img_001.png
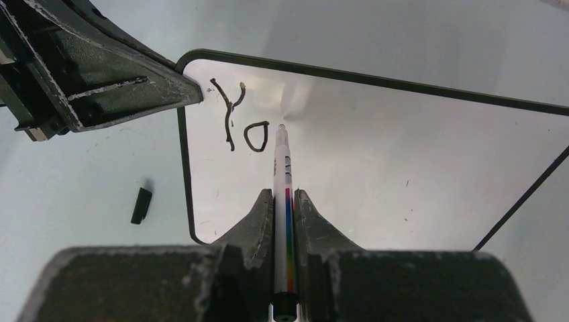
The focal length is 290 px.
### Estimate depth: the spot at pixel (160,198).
roughly 340 millimetres

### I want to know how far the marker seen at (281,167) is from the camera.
roughly 156 millimetres

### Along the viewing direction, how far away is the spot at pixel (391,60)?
roughly 382 millimetres

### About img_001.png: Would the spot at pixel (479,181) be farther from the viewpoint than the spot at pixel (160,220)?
no

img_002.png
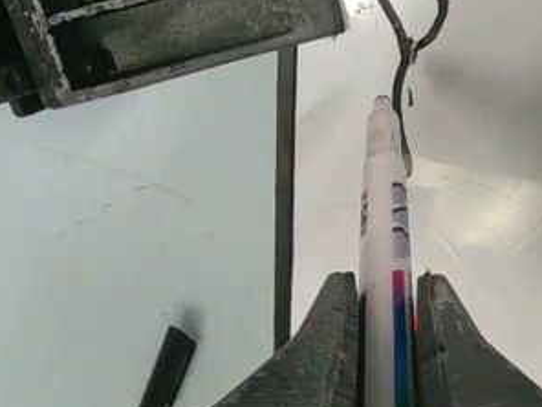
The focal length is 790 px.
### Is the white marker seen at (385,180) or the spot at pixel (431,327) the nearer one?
the spot at pixel (431,327)

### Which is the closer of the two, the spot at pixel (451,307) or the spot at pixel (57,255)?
the spot at pixel (451,307)

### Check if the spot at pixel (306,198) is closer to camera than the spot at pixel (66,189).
yes

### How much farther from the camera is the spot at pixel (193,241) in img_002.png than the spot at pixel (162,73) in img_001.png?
204 millimetres

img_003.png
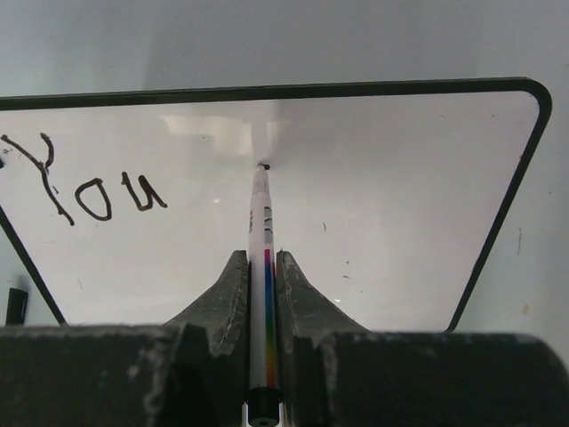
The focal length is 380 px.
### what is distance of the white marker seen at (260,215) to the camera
roughly 163 millimetres

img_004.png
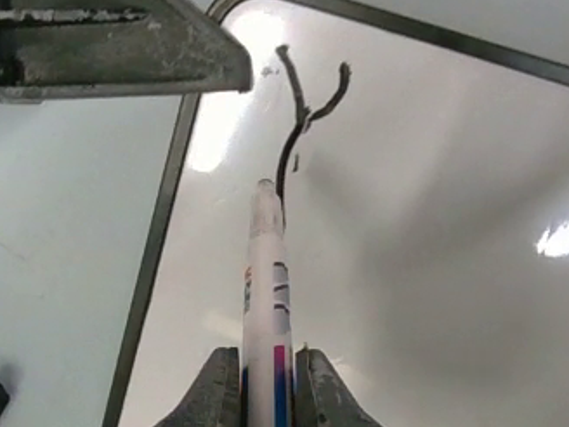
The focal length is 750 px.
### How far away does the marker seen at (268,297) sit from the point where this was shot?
roughly 149 millimetres

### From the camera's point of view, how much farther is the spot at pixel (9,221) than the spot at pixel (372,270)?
roughly 135 millimetres

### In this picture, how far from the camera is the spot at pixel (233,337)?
roughly 251 millimetres

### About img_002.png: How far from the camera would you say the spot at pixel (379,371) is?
roughly 111 millimetres

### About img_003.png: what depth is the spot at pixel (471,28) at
roughly 371 millimetres

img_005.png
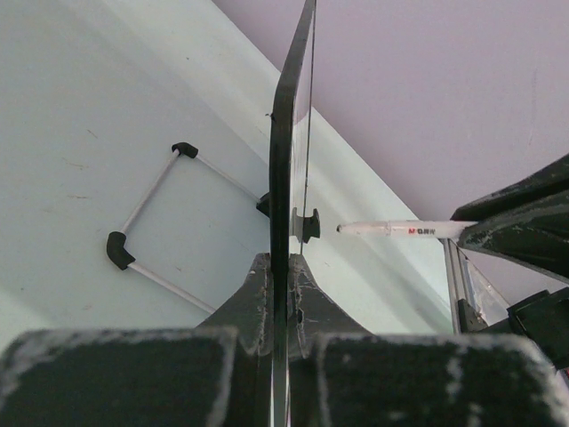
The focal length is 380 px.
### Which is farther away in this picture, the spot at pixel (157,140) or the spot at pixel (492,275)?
the spot at pixel (492,275)

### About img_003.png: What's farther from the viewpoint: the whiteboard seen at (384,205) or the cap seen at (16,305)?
the cap

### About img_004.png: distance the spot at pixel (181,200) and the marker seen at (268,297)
roughly 110 millimetres

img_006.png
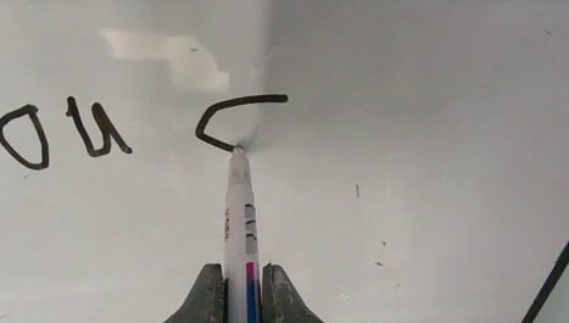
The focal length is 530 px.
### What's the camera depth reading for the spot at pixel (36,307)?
roughly 253 millimetres

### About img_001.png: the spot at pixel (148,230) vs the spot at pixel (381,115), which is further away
the spot at pixel (148,230)

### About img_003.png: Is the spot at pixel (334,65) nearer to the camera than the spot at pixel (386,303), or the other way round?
the spot at pixel (386,303)

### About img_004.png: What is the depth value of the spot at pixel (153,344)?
roughly 259 millimetres

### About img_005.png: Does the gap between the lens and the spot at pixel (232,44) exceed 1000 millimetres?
no

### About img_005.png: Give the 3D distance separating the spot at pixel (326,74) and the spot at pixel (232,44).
roughly 191 millimetres

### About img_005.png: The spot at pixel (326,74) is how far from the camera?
roughly 721 millimetres

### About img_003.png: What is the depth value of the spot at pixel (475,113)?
roughly 185 millimetres

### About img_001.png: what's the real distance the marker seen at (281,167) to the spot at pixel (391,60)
roughly 301 millimetres

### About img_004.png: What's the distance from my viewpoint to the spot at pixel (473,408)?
roughly 246 millimetres

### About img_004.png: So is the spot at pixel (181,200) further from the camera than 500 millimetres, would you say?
no

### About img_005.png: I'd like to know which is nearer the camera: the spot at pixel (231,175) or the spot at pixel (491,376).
the spot at pixel (491,376)

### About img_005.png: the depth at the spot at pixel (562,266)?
roughly 215 millimetres

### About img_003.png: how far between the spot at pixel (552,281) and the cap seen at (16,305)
roughly 467 millimetres

